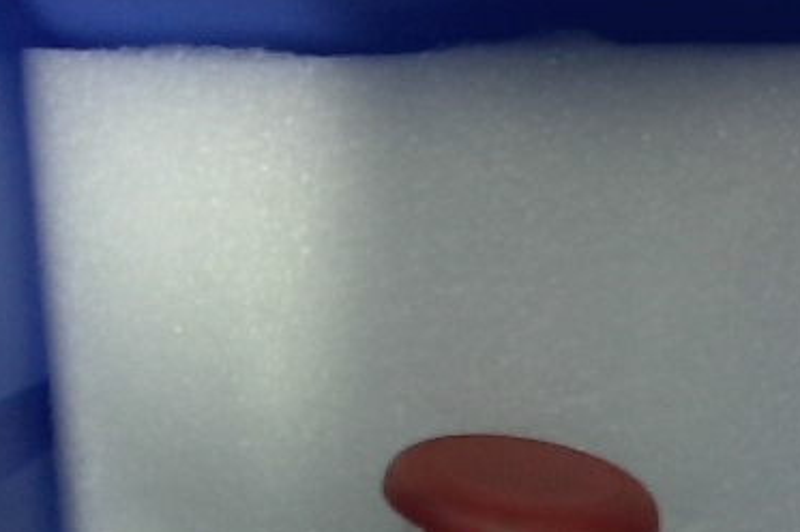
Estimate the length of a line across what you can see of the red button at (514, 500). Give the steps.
Physical size ~ 4.0 cm
Edges: (383, 489), (657, 512)
Apparent size = sqrt((657 - 383)**2 + (512 - 489)**2) = 275 px
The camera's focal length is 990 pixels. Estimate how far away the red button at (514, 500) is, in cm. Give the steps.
Depth = focal length * physical size / apparent size = 990 * 4.0 / 275 = 14.4 cm
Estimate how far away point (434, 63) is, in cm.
15.6
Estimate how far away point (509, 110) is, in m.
0.157
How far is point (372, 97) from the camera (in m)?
0.156
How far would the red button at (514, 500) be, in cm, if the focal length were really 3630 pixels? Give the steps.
Depth = focal length * physical size / apparent size = 3630 * 4.0 / 275 = 52.8 cm
